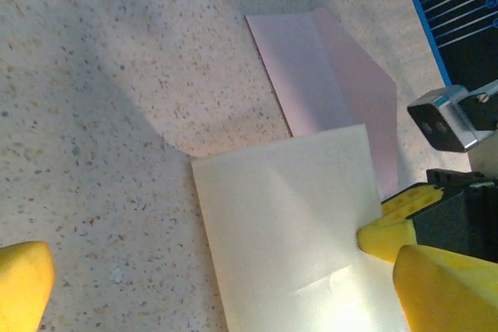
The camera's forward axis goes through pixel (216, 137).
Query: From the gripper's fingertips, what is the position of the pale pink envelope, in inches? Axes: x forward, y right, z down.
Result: (10.7, 4.6, -3.6)
